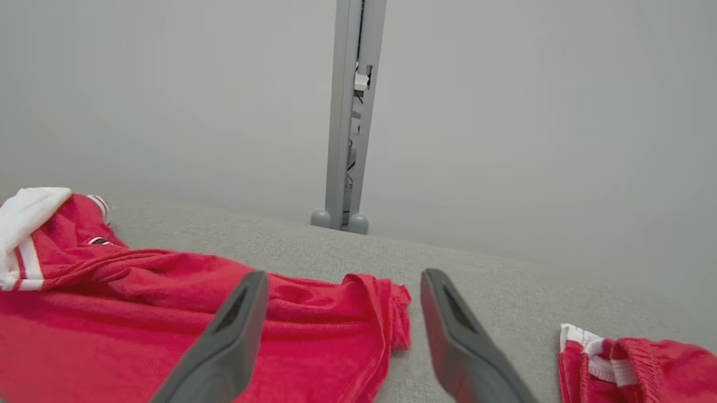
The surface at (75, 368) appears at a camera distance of 0.210 m.
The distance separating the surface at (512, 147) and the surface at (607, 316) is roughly 0.339 m.
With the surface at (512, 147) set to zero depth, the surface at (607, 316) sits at -0.282 m.
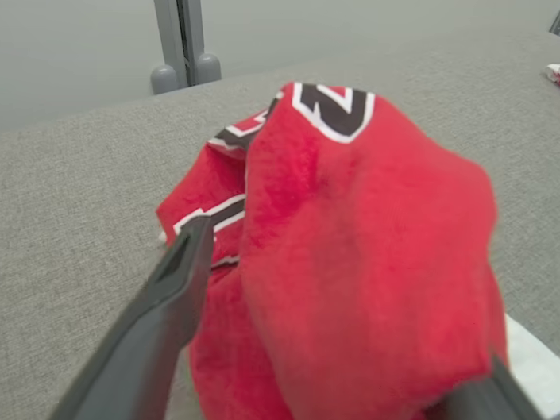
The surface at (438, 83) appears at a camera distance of 0.335 m.
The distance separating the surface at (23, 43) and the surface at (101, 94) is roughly 0.116 m.
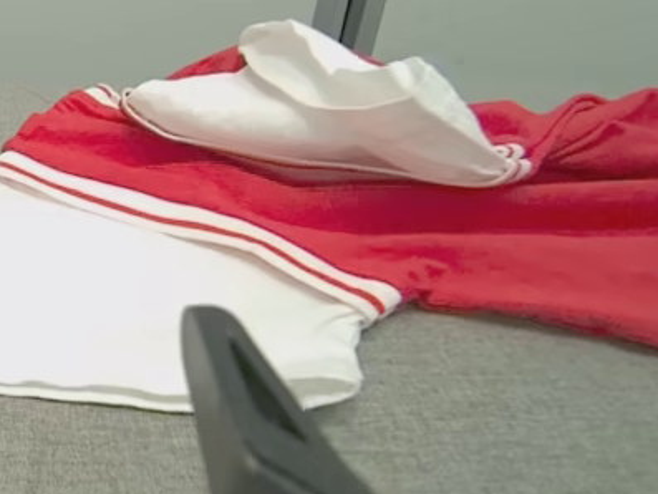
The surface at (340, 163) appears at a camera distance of 0.317 m.
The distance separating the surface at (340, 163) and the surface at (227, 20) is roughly 0.466 m.
